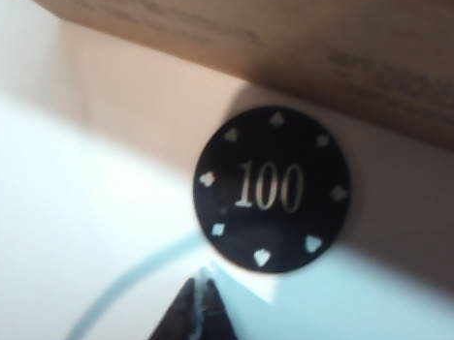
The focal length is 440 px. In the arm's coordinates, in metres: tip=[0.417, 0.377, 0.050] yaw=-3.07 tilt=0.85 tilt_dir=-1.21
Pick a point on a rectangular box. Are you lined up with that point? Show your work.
Rectangular box: pixel (314, 43)
Spot straight below the gripper: (211, 277)
Offset right in the image: about 0.032 m
Offset up in the image: about 0.036 m
Image right, in the arm's axes = (cos(yaw), sin(yaw)) = (cos(-3.07), sin(-3.07)) = (-0.997, -0.072)
Image up, in the arm's axes = (-sin(yaw), cos(yaw)) = (0.072, -0.997)
Move = offset right * image right + offset up * image up = 0.032 * (-0.997, -0.072) + 0.036 * (0.072, -0.997) = (-0.029, -0.038) m
Goal = tip + move = (0.417, 0.377) + (-0.029, -0.038) = (0.388, 0.339) m
Distance to move = sqrt((-0.029)^2 + (-0.038)^2) = 0.048 m
Lined up (within 0.02 m)? 0.048 >= 0.02, so no
